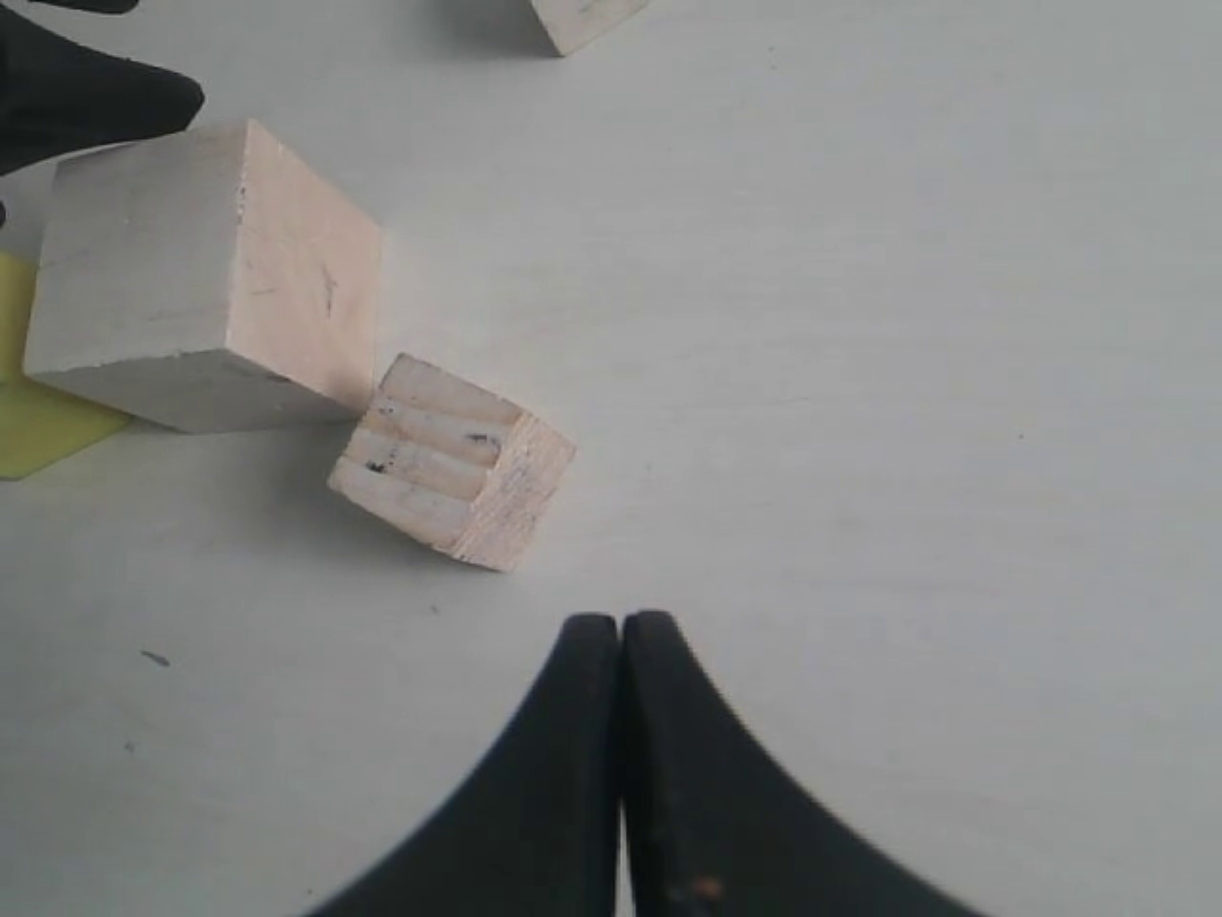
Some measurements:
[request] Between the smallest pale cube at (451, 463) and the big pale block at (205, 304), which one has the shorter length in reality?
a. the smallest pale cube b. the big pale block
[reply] a. the smallest pale cube
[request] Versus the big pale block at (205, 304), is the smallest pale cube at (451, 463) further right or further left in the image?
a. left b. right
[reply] b. right
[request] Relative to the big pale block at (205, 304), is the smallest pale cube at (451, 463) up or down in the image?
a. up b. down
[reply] b. down
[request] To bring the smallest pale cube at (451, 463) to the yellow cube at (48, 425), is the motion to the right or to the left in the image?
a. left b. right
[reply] a. left
